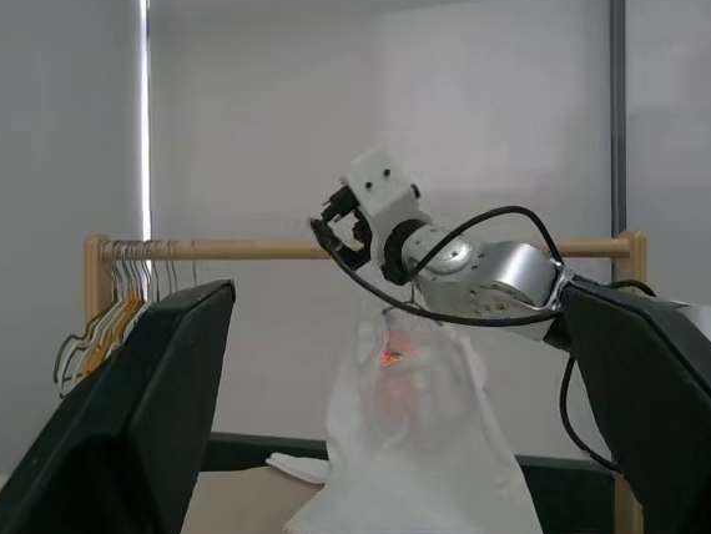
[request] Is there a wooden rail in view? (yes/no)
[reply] Yes
